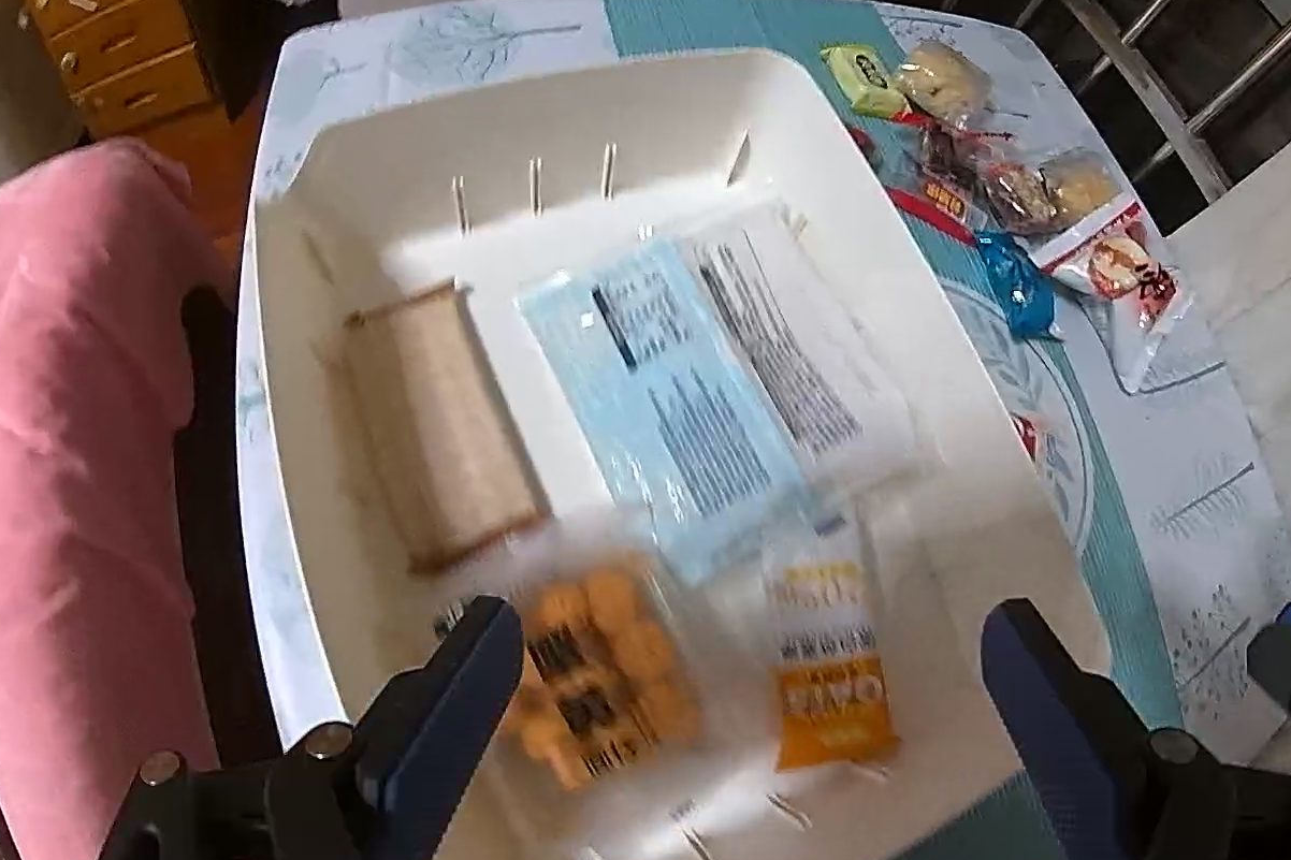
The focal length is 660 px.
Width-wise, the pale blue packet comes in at 70 mm.
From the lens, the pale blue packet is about 257 mm away.
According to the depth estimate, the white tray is 307 mm from the camera.
